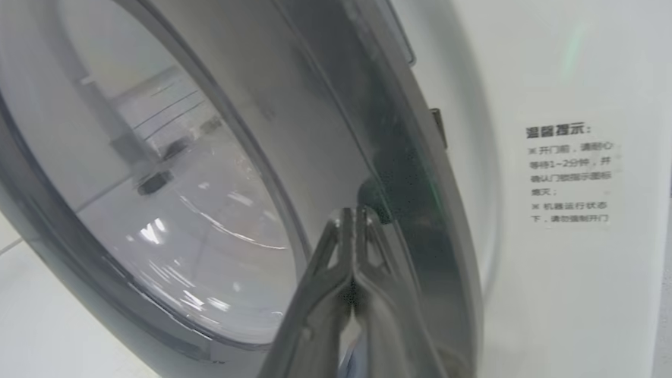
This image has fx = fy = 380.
Between point x=518, y=303 and point x=490, y=67, what's closest to the camera?
Answer:
point x=490, y=67
camera to point x=569, y=1 distance pls
Answer:
112mm
Next, the distance between point x=524, y=231 and point x=518, y=303.
Answer:
48mm
Give me the depth of point x=575, y=168.
Answer:
140mm
I'm wondering how far point x=567, y=168 is from point x=490, y=67.
Answer:
51mm
Based on this photo, what's the distance between point x=580, y=208 and point x=569, y=1?
Answer:
81mm
How far does point x=580, y=208 lie from the point of view of this shot?
Answer:
149mm
